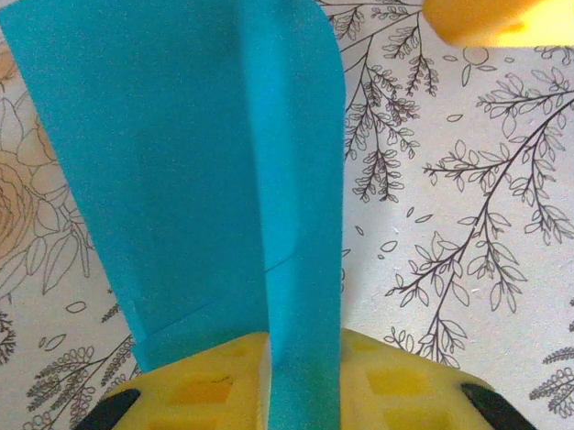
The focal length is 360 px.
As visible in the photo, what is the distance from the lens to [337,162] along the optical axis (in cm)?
11.3

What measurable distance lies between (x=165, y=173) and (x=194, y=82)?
1.29 inches

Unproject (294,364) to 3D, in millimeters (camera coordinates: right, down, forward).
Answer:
(2, 40, 94)

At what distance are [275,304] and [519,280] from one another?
0.233 feet

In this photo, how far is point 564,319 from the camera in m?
0.10

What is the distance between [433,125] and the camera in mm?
117

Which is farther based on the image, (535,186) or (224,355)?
(535,186)

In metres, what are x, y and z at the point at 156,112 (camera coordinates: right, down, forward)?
(-0.042, -0.033, 0.115)

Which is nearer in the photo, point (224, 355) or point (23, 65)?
point (224, 355)

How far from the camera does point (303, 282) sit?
102 mm

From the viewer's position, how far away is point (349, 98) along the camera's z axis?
0.395ft

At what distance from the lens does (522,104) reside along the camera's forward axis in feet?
0.39

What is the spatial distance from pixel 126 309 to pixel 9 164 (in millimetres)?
63

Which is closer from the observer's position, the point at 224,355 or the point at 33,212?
the point at 224,355

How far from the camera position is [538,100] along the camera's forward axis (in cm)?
11.9

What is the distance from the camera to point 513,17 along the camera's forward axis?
6.9 cm

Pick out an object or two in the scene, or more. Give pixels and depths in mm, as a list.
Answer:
- folded paper [198, 162]: 111 mm

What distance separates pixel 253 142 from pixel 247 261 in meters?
0.04
